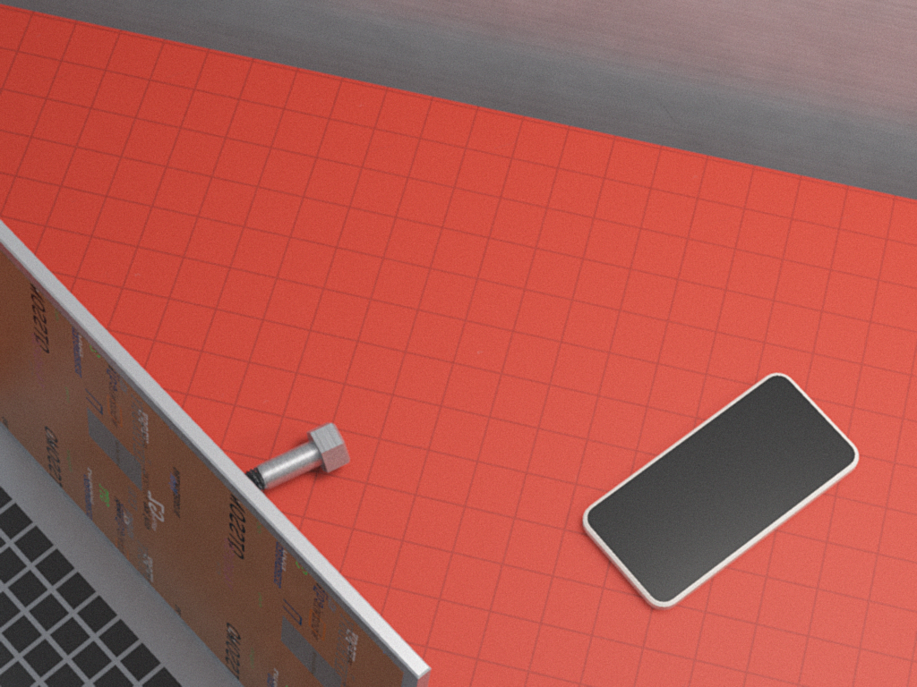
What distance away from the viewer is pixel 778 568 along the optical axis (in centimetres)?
135.7

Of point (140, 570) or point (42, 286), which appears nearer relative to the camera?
point (42, 286)

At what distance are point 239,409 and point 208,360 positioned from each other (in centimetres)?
3.7

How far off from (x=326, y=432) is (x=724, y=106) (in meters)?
0.35

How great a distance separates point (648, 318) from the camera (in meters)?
1.43

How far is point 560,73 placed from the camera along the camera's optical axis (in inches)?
60.11

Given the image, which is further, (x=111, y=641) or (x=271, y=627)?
(x=111, y=641)

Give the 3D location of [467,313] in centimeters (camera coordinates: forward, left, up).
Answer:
(143.1, -0.6, 1.8)

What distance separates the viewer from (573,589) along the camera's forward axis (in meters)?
1.35

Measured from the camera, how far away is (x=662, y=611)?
134.5 cm

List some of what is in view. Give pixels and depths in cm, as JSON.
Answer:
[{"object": "phone", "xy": [719, 490], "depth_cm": 136.9}]

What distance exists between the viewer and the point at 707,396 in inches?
55.36

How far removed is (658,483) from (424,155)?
263 millimetres

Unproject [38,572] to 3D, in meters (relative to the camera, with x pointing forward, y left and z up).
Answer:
(1.342, 0.235, -0.128)

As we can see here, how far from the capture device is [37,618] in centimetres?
132.8

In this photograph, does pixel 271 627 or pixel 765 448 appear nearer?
pixel 271 627

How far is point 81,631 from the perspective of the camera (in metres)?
1.32

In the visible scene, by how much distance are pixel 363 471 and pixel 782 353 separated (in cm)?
25.8
